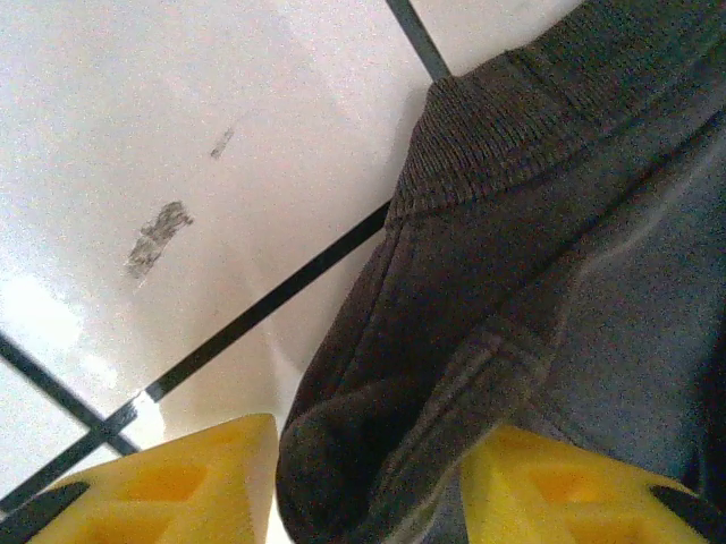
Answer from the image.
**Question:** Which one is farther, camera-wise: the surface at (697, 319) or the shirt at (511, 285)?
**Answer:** the surface at (697, 319)

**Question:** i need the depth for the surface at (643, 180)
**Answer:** 10.0 cm

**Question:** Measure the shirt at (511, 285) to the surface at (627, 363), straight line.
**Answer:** 4.7 cm

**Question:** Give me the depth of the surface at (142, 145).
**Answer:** 8.2 cm

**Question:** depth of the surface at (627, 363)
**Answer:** 11.8 cm

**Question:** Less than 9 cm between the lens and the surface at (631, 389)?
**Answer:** no

